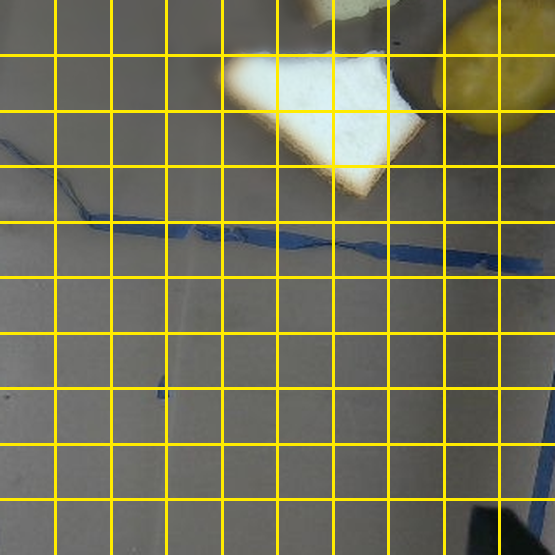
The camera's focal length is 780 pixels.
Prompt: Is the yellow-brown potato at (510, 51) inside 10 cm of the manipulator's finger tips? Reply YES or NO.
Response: NO

